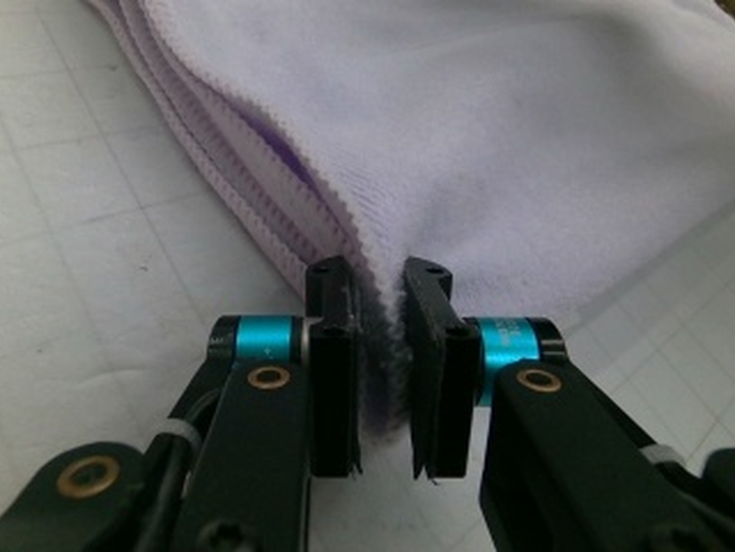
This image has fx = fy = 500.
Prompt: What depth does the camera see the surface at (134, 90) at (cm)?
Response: I'd say 12.7 cm.

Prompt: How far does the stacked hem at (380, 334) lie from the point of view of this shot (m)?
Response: Approximately 0.093 m.

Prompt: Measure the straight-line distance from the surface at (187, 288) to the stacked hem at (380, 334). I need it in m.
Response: Estimated: 0.045 m.

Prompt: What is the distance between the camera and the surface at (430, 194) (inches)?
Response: 5.3 in from the camera.

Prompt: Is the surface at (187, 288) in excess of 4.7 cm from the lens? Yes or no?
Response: yes

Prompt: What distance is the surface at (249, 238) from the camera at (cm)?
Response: Roughly 10.5 cm from the viewpoint.

